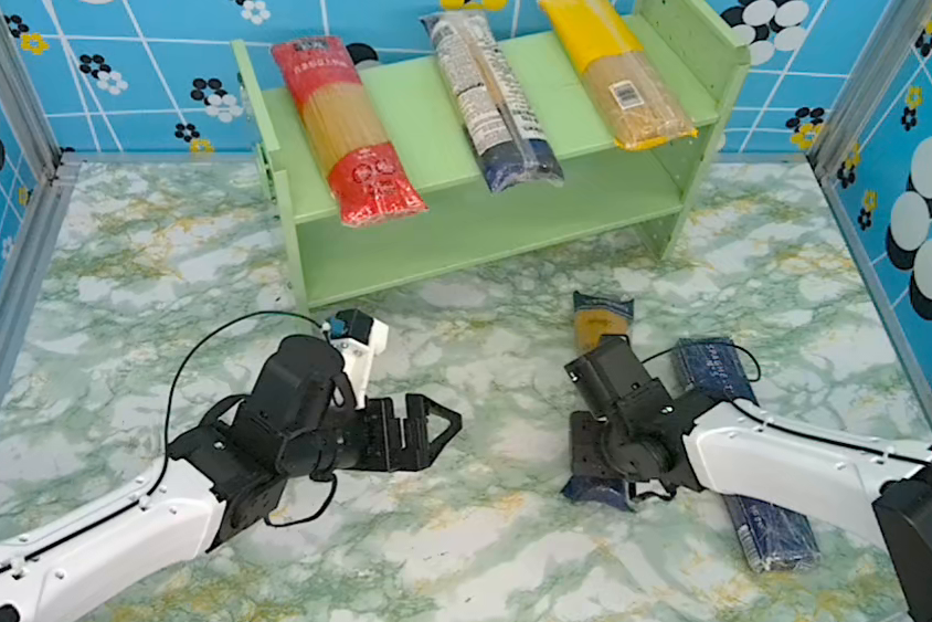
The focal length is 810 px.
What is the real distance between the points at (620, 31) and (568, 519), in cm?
54.8
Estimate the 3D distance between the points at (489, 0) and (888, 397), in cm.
68.8
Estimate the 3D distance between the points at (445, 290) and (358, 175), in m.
0.348
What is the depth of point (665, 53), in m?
0.960
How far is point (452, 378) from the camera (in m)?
0.994
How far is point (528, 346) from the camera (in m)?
1.022
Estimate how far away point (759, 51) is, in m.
1.113
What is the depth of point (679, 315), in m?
1.050
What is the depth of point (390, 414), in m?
0.724
